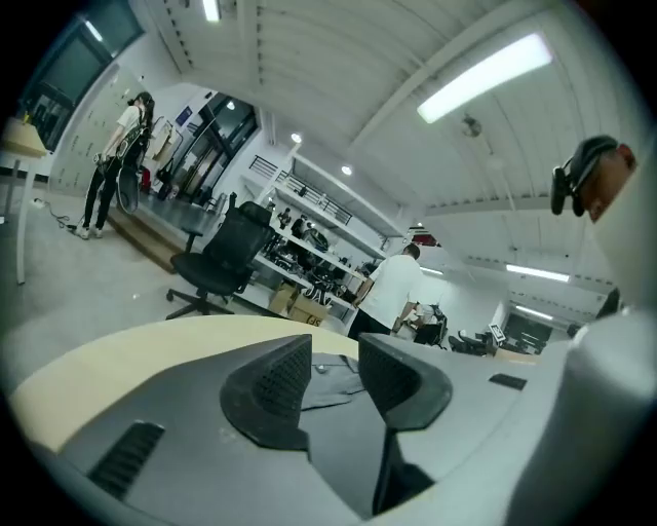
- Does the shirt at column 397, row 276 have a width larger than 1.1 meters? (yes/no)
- No.
